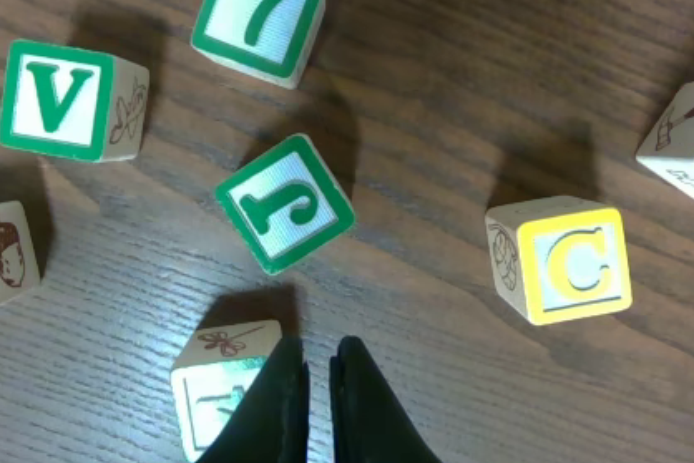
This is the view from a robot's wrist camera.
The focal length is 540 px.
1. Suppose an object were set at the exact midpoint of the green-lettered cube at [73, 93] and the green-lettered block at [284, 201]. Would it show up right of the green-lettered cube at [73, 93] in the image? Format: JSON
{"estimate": "yes"}
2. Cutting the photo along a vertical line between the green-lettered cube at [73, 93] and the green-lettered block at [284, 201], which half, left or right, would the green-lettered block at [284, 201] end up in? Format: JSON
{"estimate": "right"}
